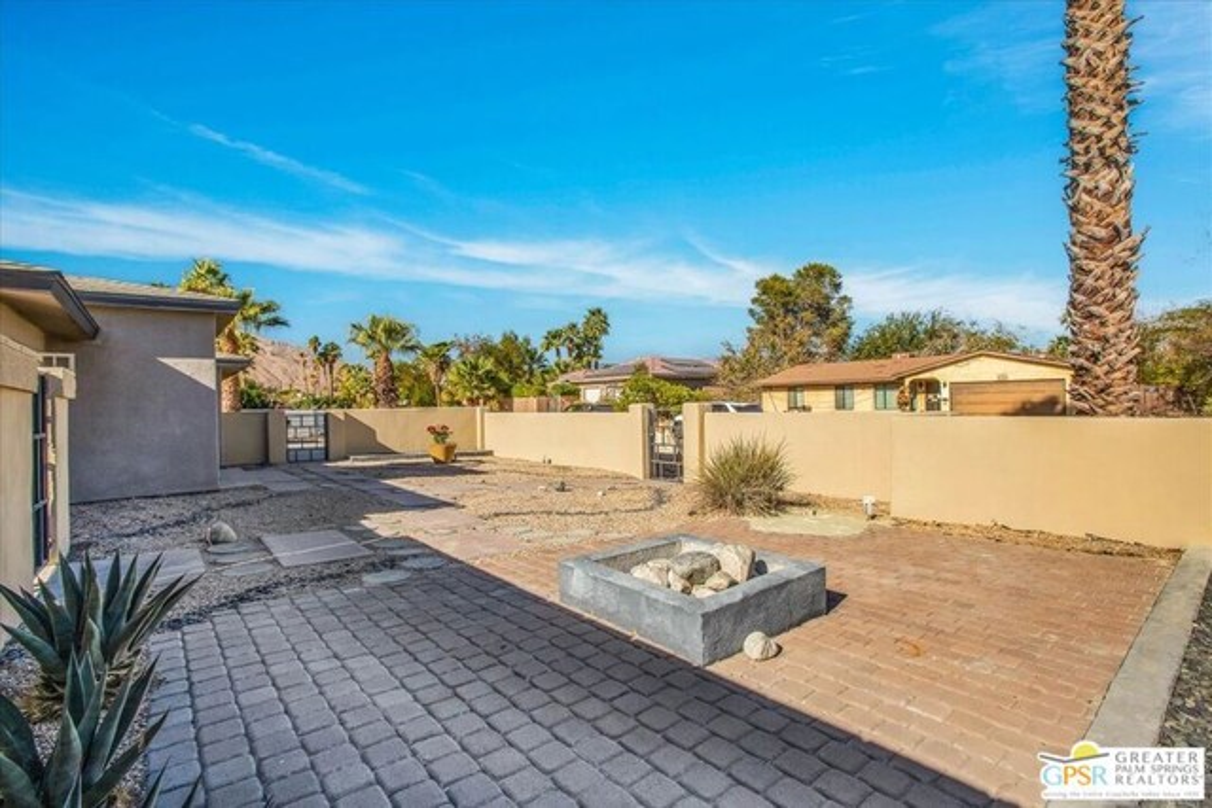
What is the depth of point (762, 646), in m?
4.117
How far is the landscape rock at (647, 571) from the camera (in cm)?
503.1
